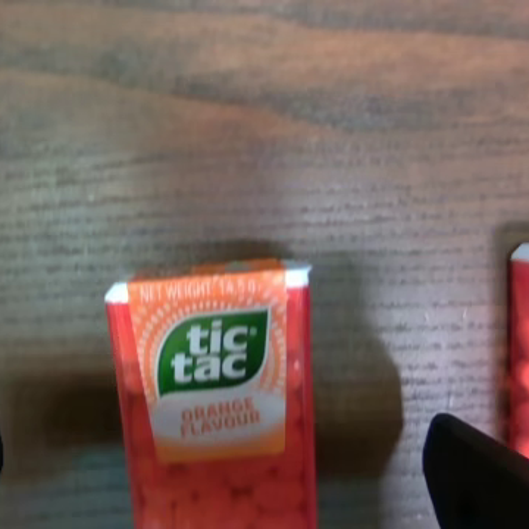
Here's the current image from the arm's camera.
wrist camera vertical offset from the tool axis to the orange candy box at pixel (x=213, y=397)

Up 1.3 cm

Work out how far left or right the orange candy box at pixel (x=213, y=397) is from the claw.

Right 0.2 cm

